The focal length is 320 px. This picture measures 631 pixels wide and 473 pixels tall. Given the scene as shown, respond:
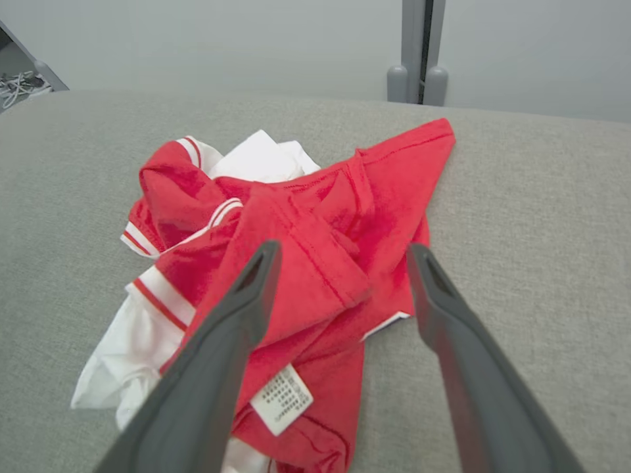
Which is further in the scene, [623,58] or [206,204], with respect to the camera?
[623,58]

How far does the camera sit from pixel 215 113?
39.5cm

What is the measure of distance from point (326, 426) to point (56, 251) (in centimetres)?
28.8

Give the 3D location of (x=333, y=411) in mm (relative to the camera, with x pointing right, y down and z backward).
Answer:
(10, 99, -181)

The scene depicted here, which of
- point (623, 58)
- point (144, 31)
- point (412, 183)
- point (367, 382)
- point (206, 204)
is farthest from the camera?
point (144, 31)

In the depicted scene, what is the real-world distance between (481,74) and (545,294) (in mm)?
474

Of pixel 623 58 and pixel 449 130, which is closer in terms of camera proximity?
pixel 449 130

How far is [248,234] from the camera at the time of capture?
0.575ft

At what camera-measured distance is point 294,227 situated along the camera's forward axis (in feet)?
0.586

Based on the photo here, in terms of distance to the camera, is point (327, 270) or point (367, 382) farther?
point (367, 382)

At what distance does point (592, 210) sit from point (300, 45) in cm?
56.2

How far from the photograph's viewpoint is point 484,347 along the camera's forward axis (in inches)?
2.62

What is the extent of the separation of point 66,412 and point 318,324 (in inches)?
7.79

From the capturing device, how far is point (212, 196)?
0.232m

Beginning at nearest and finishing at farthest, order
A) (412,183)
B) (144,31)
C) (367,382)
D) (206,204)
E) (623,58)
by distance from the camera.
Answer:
(367,382)
(206,204)
(412,183)
(623,58)
(144,31)

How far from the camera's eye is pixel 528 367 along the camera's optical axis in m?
0.179

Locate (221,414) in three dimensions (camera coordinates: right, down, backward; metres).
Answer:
(-0.018, 0.035, -0.065)

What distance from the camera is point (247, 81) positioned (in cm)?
72.2

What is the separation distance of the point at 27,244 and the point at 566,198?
48.0 cm

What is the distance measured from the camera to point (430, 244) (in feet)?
0.760

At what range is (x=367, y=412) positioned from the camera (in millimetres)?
187

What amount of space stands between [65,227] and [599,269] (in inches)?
17.69

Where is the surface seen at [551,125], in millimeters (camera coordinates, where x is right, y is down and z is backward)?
(233, -111, -292)
